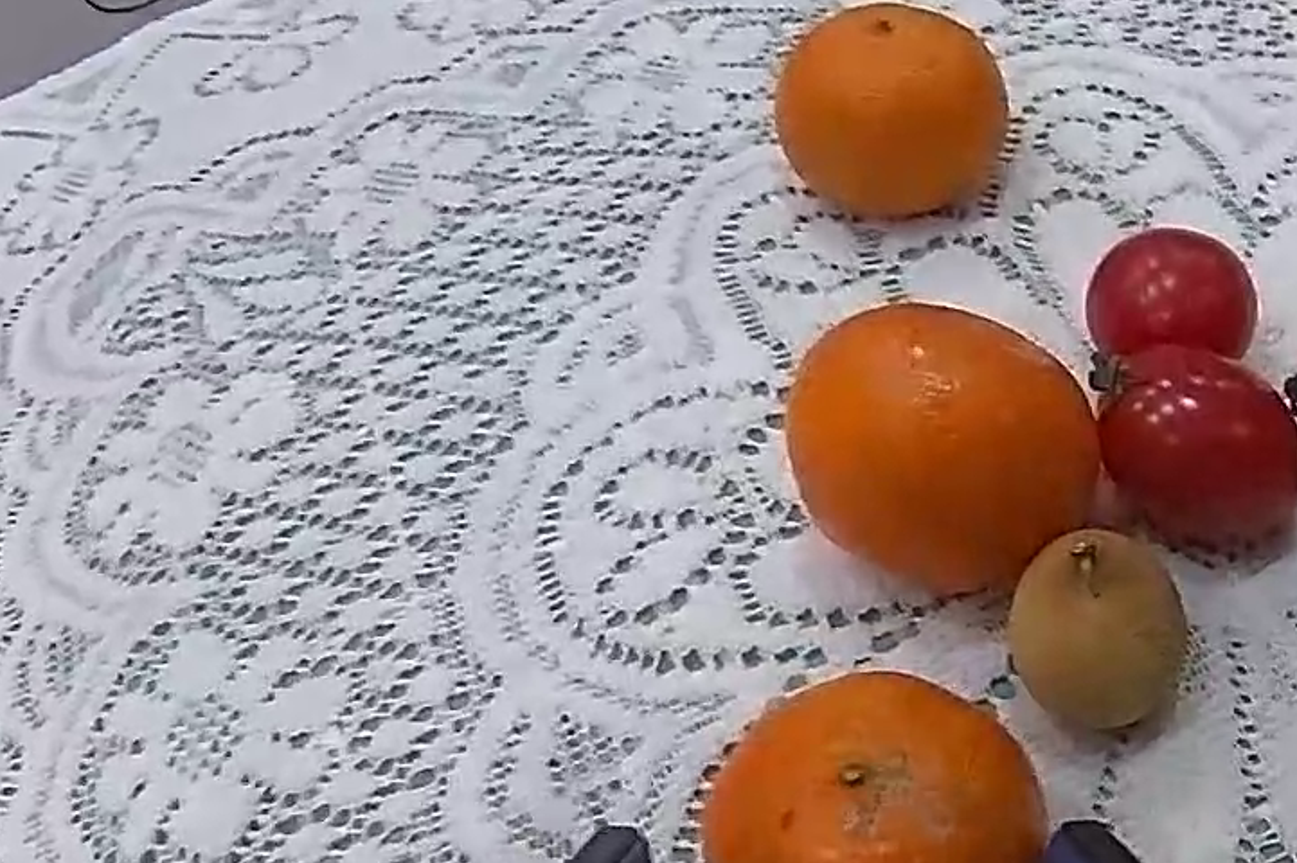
The scene depth at the yellow pear-like fruit at pixel (1092, 621) is 18.1 cm.
A grasp on the yellow pear-like fruit at pixel (1092, 621) requires a jaw opening of about 2.5 cm.
